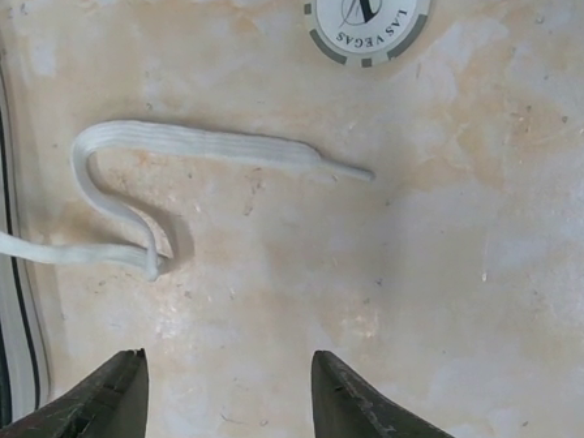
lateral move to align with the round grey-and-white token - right 4.5 centimetres
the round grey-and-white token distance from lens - 17.8 centimetres
